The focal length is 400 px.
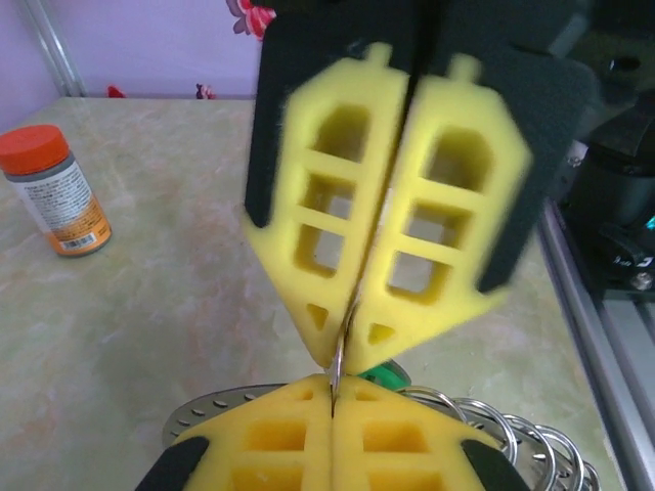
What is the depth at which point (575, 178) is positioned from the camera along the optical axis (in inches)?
14.22

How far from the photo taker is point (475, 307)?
0.075 m

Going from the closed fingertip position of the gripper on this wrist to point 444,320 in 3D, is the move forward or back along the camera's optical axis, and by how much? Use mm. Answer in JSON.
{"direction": "back", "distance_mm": 18}

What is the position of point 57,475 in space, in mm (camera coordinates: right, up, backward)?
(-157, -134, -232)

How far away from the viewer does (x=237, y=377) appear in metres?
0.274

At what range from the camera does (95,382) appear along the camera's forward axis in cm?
27.5

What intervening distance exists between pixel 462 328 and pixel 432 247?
24.4 cm

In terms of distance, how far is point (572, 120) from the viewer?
6.1 centimetres

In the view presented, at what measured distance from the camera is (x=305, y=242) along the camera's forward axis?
0.085m

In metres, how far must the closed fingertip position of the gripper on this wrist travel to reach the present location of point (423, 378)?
0.193

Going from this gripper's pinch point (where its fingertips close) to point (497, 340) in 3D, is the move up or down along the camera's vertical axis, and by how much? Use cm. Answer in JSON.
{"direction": "down", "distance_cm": 3.8}

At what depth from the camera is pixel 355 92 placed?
6.8cm

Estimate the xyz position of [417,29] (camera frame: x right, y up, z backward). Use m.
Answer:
(0.014, 0.035, -0.064)

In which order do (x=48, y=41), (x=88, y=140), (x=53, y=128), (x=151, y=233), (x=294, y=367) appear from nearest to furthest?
1. (x=294, y=367)
2. (x=53, y=128)
3. (x=151, y=233)
4. (x=88, y=140)
5. (x=48, y=41)

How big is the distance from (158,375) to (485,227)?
0.270 m

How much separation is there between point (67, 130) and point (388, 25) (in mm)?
665

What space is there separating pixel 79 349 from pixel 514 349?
31.6 centimetres

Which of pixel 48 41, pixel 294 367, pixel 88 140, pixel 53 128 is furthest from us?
pixel 48 41

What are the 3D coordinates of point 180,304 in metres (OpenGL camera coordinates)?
(-0.119, -0.048, -0.325)

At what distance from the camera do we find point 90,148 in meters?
0.537

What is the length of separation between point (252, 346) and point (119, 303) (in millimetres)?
125

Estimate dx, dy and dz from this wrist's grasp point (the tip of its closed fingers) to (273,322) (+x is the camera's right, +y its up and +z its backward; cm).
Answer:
(-4.2, -3.0, -21.3)

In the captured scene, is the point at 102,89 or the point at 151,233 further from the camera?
the point at 102,89

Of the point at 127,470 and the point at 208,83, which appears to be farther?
the point at 208,83

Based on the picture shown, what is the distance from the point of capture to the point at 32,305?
1.085ft

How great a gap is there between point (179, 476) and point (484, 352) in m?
0.264

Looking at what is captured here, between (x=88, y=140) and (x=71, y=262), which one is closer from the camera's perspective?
(x=71, y=262)
